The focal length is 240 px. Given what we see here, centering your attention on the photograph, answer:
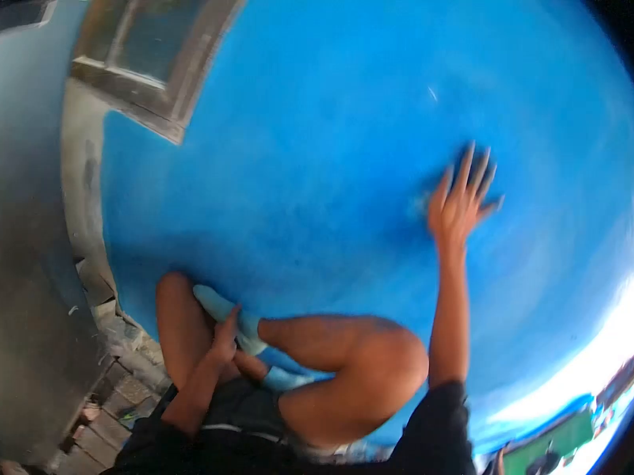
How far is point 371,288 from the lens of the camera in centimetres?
48.1

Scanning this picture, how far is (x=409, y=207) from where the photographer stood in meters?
0.393

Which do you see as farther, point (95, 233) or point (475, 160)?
point (95, 233)

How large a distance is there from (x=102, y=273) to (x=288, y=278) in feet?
2.940

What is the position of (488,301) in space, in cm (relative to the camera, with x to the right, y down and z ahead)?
(38.4, 13.7, 42.8)

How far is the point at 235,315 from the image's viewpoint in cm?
51.8

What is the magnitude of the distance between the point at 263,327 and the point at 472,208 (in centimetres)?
48.3

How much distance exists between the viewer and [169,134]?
0.426 metres

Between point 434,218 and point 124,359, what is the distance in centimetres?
119.9

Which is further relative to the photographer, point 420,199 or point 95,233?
point 95,233

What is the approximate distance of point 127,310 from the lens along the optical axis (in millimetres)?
836

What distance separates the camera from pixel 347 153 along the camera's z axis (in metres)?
0.382

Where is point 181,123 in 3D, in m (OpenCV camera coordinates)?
(-0.277, -0.242, 0.410)

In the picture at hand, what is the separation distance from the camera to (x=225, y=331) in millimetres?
485

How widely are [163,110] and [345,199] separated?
0.434 meters

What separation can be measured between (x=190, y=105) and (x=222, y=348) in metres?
0.520

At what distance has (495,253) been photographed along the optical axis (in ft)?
1.255

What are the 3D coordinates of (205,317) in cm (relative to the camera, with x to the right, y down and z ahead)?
(-25.7, 18.9, 50.3)

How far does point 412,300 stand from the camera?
1.511 ft

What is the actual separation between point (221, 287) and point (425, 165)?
537mm
